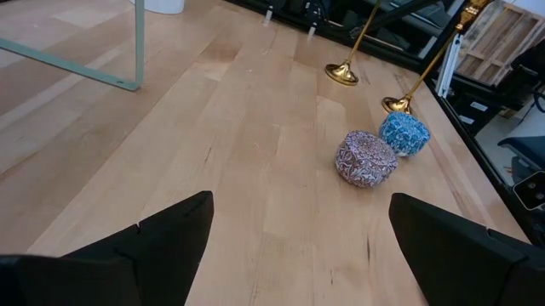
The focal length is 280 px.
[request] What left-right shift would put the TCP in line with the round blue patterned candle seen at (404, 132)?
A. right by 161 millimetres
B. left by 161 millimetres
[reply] A.
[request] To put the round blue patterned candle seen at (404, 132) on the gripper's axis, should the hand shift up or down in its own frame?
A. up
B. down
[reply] B.
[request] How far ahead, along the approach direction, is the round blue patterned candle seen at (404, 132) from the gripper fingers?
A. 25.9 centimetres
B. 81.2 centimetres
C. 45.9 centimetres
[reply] A.
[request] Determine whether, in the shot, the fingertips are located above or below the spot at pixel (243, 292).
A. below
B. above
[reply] B.
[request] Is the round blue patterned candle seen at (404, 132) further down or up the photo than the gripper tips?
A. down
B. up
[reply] B.
